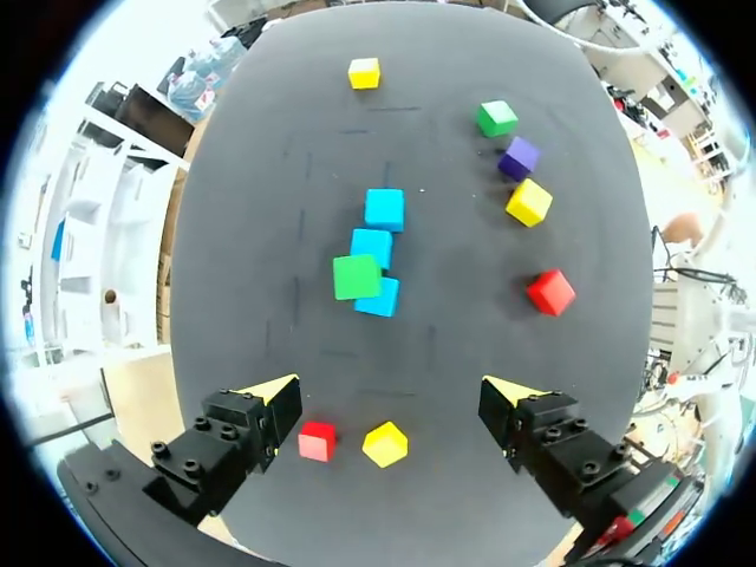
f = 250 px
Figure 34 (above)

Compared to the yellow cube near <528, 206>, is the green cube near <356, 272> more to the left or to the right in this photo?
left
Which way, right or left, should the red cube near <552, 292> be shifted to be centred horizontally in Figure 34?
left
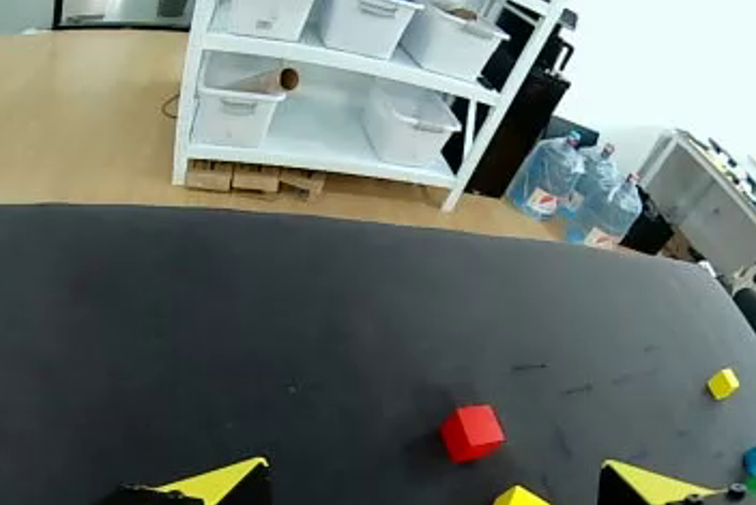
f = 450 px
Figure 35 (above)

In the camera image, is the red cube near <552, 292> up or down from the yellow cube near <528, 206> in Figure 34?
down
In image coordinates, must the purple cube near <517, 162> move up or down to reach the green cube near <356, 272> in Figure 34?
down
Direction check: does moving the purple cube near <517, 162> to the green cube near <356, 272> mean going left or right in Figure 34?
left
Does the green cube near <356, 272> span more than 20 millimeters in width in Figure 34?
yes
